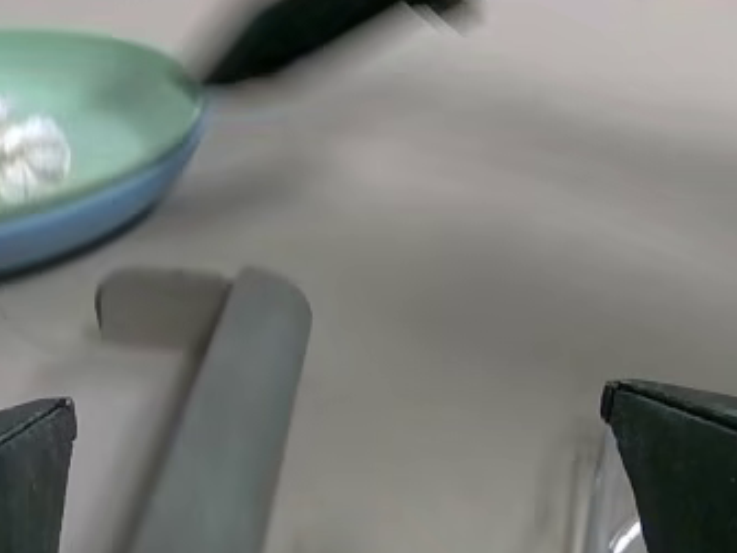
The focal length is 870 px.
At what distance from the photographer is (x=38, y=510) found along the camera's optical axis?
85mm

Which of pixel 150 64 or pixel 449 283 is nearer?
pixel 449 283

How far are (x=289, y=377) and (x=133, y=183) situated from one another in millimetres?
105

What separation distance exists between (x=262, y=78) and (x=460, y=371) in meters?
0.10

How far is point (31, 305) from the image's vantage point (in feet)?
0.81

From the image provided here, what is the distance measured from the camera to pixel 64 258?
26.8 cm

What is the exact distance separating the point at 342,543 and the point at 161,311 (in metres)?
0.08

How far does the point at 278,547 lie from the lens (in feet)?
0.59

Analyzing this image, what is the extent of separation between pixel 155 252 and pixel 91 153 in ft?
0.24

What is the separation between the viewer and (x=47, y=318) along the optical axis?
24.1cm

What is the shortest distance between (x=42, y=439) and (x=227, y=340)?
0.12 metres

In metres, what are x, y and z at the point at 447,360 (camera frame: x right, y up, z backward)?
(0.021, -0.023, -0.238)

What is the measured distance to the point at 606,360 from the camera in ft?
0.80

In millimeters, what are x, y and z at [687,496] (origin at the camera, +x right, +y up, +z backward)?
(32, -22, -91)

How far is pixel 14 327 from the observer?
0.765 feet

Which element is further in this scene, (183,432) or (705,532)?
(183,432)

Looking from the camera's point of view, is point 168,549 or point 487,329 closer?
point 168,549

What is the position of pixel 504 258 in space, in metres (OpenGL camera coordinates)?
(0.042, 0.005, -0.283)

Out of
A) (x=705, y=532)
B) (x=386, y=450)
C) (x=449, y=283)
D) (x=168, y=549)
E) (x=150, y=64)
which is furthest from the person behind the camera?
(x=150, y=64)

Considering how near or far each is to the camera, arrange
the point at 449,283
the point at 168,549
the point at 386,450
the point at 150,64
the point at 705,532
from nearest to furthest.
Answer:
the point at 705,532, the point at 168,549, the point at 386,450, the point at 449,283, the point at 150,64

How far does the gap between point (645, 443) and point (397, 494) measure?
10.3 cm

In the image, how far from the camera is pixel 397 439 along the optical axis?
0.21m

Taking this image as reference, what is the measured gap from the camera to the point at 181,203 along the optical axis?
0.30 metres
